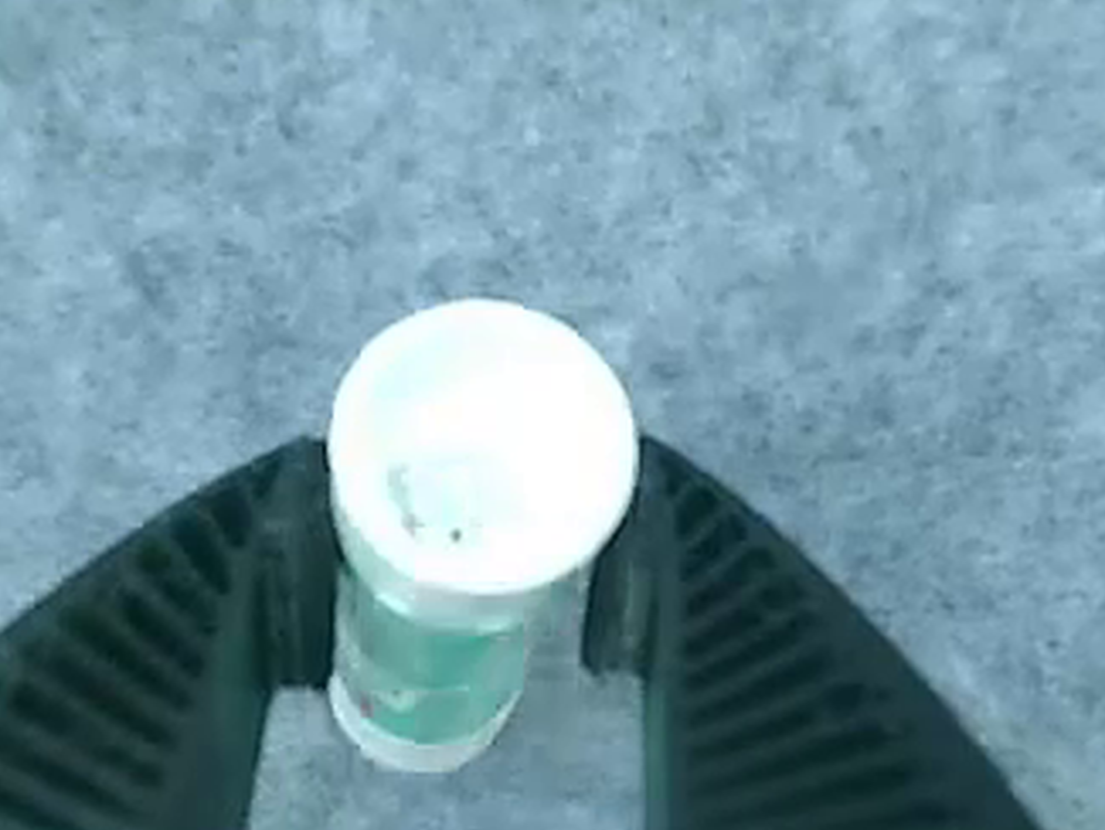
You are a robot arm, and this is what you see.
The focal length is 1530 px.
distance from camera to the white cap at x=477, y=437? 11.4 centimetres
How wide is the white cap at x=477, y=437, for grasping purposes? 2.4 centimetres
